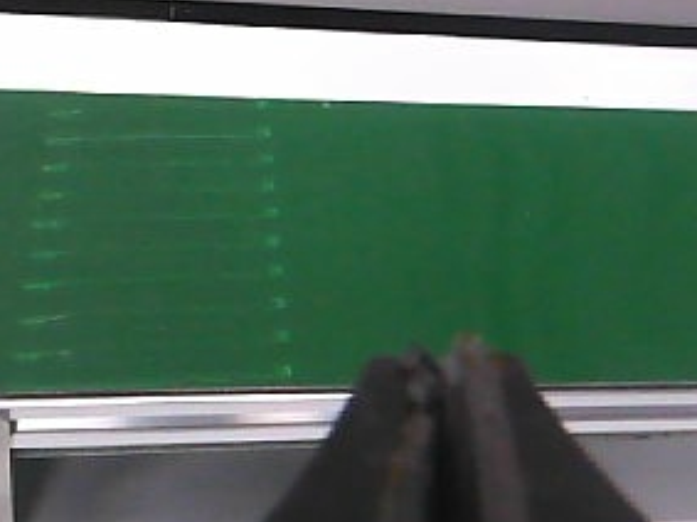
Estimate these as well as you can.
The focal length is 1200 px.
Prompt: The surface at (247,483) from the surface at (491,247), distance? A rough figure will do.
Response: Around 12 centimetres

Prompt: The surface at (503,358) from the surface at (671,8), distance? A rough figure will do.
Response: Around 58 centimetres

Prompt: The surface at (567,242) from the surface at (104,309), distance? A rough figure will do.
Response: Around 16 centimetres

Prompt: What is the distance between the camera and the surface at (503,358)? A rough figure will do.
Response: Around 12 centimetres

